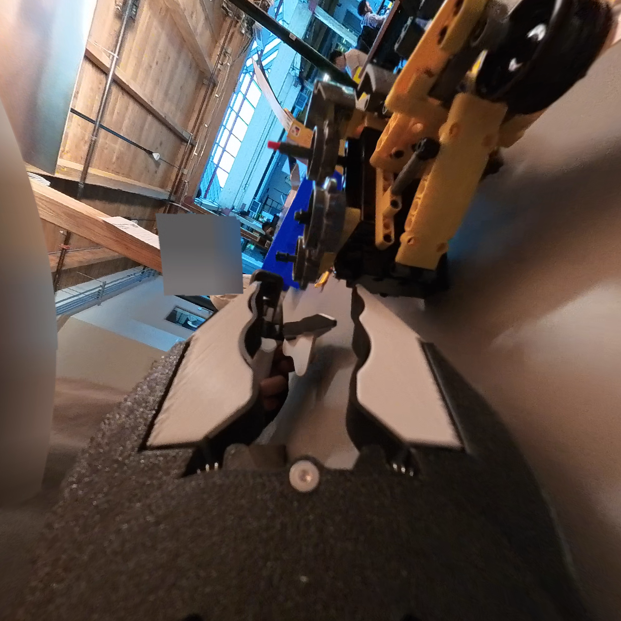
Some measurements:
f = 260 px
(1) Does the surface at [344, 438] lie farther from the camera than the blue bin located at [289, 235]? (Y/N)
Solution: N
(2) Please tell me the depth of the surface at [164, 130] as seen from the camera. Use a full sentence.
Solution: The surface at [164, 130] is at a depth of 473.1 cm.
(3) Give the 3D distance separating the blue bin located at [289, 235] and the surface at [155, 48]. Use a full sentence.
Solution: The distance of the blue bin located at [289, 235] from the surface at [155, 48] is about 513.2 cm.
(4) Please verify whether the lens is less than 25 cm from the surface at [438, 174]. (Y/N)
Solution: Y
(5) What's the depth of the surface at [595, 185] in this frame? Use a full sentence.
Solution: In this image, the depth of the surface at [595, 185] is roughly 10.7 cm.
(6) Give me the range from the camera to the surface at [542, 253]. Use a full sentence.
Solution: The surface at [542, 253] appears at a camera distance of 11.5 cm.
